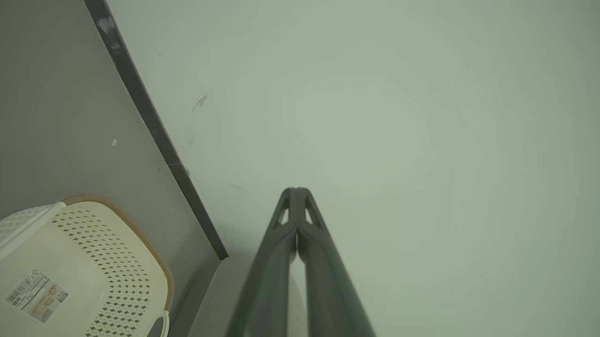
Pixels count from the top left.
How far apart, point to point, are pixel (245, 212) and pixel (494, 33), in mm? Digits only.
703

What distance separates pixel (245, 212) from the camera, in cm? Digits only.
71.3

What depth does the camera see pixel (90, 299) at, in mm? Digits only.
414

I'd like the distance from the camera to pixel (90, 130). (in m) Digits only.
0.442

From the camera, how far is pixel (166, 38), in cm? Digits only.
46.3

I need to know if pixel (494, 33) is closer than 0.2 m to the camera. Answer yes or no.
No.

